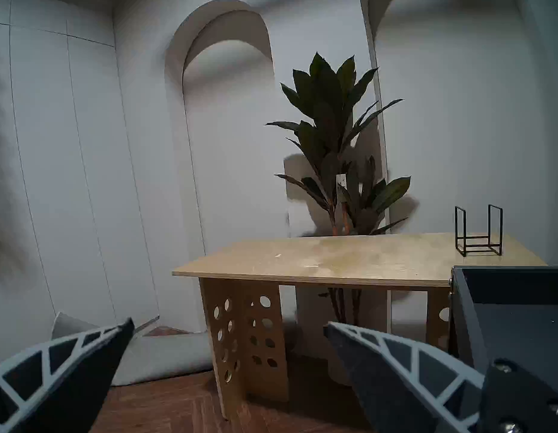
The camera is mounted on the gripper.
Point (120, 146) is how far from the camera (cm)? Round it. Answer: ~199 centimetres
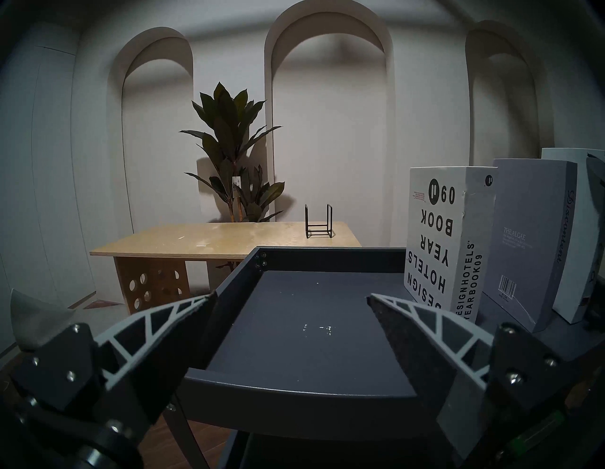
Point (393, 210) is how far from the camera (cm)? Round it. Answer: ~145 centimetres
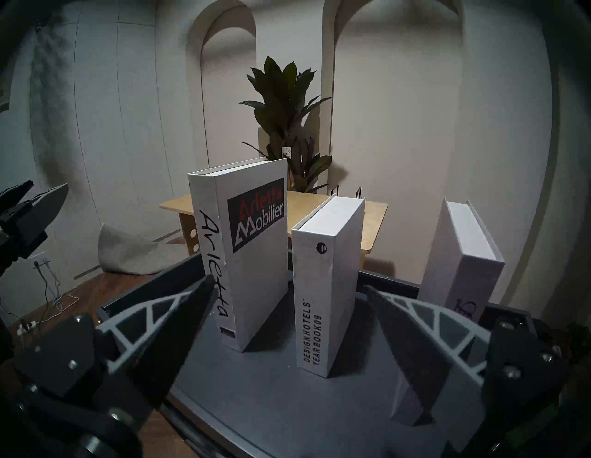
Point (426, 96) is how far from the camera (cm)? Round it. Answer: ~119 centimetres
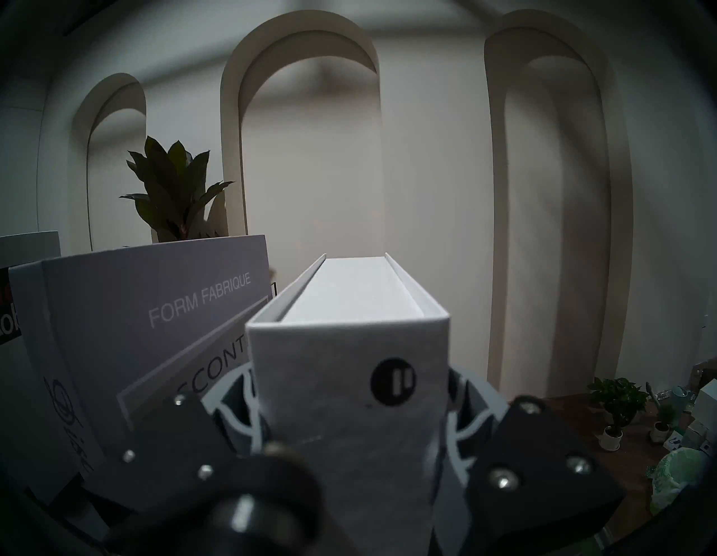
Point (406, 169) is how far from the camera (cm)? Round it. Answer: ~122 centimetres
